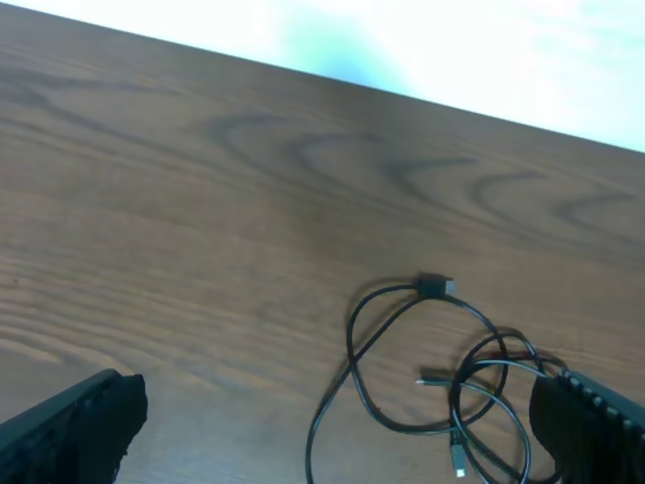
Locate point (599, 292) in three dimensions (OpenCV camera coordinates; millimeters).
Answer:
(301, 55, 457)

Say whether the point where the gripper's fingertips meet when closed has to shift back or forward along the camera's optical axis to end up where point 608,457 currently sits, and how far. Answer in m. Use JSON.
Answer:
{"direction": "back", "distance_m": 0.027}

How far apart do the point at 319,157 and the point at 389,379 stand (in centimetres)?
23.8

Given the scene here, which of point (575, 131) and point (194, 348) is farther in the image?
point (575, 131)

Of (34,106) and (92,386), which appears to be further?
(34,106)

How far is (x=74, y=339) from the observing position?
387 millimetres

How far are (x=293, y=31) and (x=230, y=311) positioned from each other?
291mm

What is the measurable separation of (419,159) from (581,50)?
0.185 metres

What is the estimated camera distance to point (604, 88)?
0.443m

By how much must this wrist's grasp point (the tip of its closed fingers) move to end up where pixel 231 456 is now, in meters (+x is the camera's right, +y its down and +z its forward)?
(-0.080, 0.147, 0.275)

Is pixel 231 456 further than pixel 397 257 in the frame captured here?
No

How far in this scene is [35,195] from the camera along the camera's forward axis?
1.392ft

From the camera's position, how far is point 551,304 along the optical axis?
446 millimetres

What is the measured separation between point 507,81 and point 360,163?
0.181 metres

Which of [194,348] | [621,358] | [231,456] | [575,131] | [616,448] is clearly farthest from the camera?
[575,131]

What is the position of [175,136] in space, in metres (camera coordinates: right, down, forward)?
(-0.153, -0.110, 0.461)

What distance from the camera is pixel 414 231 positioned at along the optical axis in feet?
1.496

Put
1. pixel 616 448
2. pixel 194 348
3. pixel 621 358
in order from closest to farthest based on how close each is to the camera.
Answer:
pixel 616 448 → pixel 194 348 → pixel 621 358

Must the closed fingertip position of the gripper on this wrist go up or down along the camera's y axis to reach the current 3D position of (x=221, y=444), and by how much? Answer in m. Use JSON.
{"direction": "down", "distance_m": 0.137}

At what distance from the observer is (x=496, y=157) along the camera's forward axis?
0.497m

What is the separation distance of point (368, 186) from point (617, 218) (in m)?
0.296

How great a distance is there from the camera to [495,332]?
1.407 ft

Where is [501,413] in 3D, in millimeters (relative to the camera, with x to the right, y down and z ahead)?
(170, 163, 405)

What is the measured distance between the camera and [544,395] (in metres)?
0.088

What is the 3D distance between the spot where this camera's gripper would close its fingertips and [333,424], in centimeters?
31.8

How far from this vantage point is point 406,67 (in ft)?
1.547

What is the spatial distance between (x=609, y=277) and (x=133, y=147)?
0.526 meters
